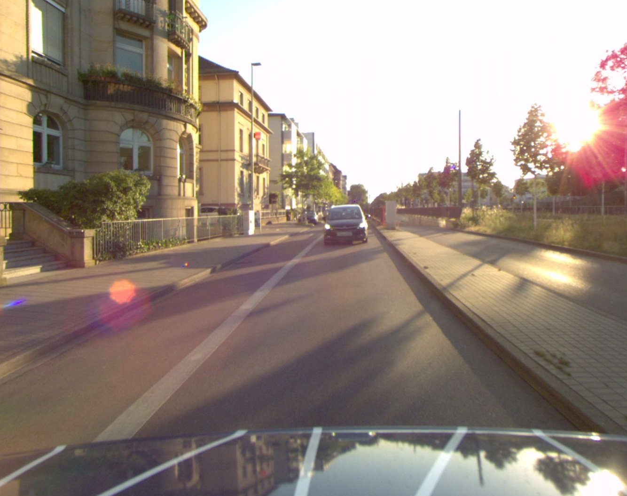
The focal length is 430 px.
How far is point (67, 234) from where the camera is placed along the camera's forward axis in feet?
34.6

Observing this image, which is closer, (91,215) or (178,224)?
(91,215)

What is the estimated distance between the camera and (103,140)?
1604 cm

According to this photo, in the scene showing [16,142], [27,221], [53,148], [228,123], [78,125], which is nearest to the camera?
[27,221]

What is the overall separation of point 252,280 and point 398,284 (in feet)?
11.5

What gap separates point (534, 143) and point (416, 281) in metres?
15.5

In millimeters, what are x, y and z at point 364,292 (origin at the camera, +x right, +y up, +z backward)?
(976, -838, -8384)

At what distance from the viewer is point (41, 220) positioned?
34.4ft

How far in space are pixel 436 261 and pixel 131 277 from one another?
25.0 feet

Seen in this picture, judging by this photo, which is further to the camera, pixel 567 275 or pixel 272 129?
pixel 272 129

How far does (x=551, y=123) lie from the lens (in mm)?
19948

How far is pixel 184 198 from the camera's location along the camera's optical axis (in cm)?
1903

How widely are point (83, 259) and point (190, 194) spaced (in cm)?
949

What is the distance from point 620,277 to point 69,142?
56.0ft

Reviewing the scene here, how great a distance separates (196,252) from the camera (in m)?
15.5

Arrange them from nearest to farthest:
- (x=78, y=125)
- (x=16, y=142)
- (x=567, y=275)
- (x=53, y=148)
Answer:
(x=567, y=275) < (x=16, y=142) < (x=78, y=125) < (x=53, y=148)

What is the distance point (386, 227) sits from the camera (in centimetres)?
2640

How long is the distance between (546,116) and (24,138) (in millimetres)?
21761

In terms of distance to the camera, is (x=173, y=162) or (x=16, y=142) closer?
(x=16, y=142)

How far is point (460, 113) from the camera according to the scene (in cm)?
3640

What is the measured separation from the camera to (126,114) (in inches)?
643

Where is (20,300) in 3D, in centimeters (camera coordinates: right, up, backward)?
(-509, -89, -761)

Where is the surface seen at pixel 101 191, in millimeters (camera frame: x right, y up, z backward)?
(-5800, 1580, -11702)
